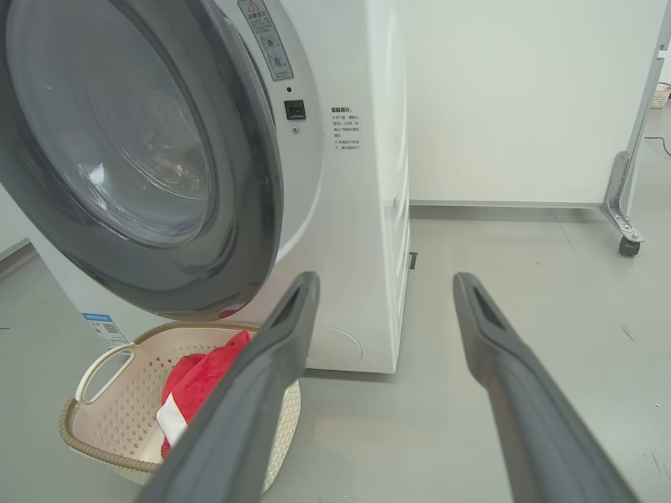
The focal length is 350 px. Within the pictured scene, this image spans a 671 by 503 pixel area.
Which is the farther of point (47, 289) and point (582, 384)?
point (47, 289)

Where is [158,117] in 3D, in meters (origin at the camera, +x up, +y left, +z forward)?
(0.171, 0.225, 0.473)

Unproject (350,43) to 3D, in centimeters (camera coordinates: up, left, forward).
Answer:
(19.7, -1.5, 33.8)

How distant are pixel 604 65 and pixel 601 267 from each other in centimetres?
48.4

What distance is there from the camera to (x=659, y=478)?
37.8 centimetres

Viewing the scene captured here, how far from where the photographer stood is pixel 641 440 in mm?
425

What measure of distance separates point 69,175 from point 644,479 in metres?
0.897

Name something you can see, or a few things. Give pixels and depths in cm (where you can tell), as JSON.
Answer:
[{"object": "clothes", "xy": [202, 381], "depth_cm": 47.1}, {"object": "basket", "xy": [100, 454], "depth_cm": 38.8}, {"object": "castor", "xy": [630, 249], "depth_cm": 78.6}, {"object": "door", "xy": [254, 210]}]

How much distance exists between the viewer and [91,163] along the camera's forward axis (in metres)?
0.525

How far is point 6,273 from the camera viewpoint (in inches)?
45.95

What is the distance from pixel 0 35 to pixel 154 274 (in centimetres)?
31.7

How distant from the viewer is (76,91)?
19.21 inches

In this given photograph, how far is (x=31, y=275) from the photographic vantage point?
113.4 centimetres

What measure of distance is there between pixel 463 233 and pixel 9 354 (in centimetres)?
118.1

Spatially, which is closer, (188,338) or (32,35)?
(32,35)

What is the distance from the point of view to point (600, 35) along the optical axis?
0.735m

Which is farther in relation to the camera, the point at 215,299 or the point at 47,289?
the point at 47,289

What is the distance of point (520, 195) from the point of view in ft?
3.157
